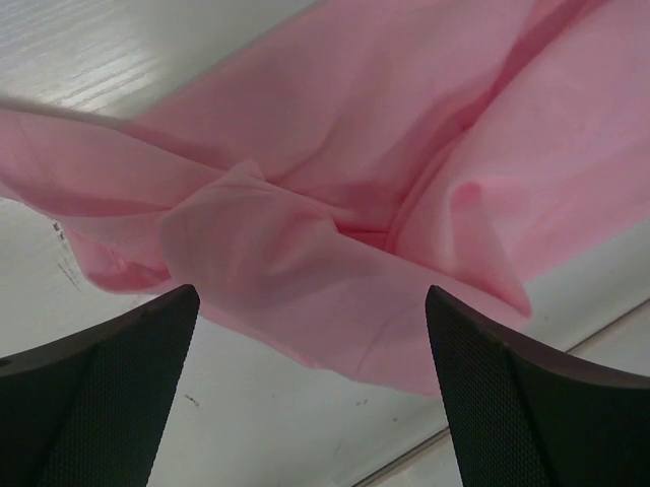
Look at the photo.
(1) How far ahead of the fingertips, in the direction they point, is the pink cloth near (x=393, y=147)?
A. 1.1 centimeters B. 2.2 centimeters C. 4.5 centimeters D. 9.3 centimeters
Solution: D.
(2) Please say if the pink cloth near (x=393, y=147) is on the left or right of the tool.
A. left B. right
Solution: B.
